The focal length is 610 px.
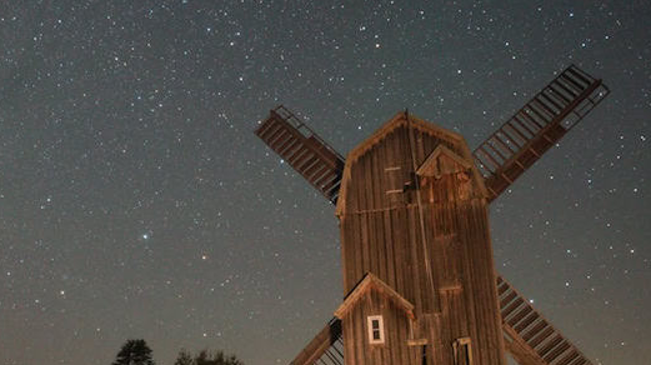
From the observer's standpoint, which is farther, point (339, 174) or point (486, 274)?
point (339, 174)

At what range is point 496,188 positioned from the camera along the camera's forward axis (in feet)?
72.7

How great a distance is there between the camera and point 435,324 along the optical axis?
60.0ft

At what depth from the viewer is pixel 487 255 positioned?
18857 millimetres

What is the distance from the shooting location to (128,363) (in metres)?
68.1

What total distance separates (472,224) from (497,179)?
354cm

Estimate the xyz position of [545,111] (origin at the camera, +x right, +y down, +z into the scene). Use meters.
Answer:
(7.56, -2.37, 23.68)

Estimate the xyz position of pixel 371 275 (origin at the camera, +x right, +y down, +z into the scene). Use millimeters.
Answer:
(1328, 2817, 18678)

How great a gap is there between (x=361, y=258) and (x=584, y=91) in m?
10.5

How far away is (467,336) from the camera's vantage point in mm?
18004

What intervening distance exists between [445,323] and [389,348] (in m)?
1.75

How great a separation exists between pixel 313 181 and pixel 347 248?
189 inches

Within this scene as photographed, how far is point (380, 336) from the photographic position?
60.1 feet

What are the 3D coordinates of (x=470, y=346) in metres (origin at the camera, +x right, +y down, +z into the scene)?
(4.00, 4.67, 17.91)

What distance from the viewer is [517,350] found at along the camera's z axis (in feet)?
65.8

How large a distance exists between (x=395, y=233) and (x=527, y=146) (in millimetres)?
6365

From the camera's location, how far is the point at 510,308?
2054 cm

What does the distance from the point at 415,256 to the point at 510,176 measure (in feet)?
17.7

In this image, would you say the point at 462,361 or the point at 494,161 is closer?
the point at 462,361

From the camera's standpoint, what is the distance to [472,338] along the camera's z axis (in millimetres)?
18042
